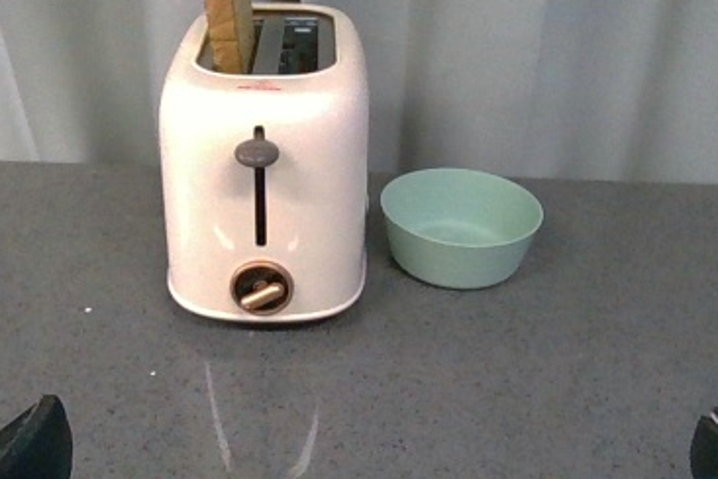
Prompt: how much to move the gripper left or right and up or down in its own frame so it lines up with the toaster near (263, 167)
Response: 3.1 centimetres to the left; 9.7 centimetres down

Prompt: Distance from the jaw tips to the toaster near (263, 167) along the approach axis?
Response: 31.5 centimetres

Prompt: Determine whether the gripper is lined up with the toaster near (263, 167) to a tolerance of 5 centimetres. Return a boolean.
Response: false

